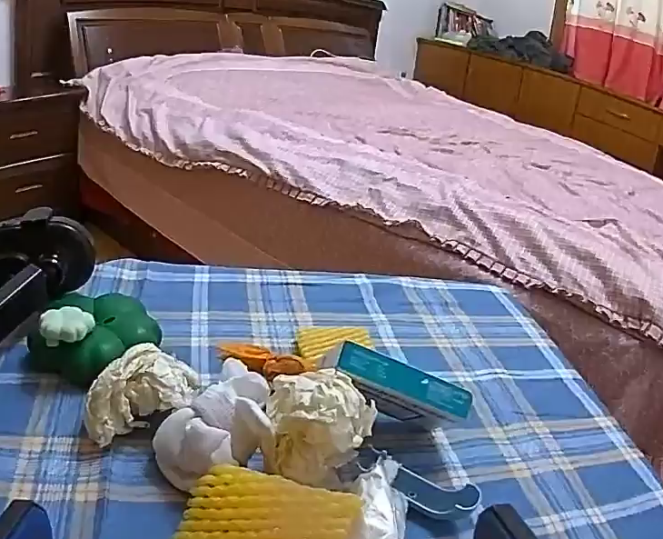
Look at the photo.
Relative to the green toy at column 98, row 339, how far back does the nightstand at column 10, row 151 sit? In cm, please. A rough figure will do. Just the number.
125

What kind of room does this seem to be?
It looks like a bedroom, with a large bed and wooden furniture around it.

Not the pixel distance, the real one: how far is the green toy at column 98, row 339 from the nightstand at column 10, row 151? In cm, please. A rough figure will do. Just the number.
160

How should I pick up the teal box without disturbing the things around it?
Grip it by its raised end on the right, where it is clear of the pile, and lift it gently straight up.

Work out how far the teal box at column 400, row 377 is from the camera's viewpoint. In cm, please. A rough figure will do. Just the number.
31

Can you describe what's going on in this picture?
A jumble of small items, including crumpled pale paper-like wads, yellow ridged netting, a teal box and a green lobed object, lies on a blue plaid cloth. Behind it is a bed with a pink frilled cover and a dark wooden headboard. Wooden cabinets and a red and white patterned curtain can be seen further back.

